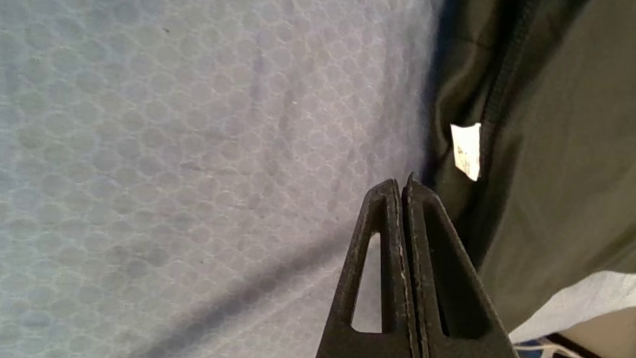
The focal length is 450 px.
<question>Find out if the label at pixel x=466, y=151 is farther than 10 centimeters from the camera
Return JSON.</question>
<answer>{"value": true}</answer>
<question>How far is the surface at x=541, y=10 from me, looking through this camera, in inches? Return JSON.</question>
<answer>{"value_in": 7.6}</answer>
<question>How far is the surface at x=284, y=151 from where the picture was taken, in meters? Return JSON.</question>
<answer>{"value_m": 0.190}</answer>
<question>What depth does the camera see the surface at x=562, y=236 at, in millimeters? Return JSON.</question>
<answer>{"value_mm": 276}</answer>
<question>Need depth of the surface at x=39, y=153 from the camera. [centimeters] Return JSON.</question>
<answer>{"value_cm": 14.0}</answer>
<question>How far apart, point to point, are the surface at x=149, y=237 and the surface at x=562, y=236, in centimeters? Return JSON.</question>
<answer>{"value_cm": 24.4}</answer>
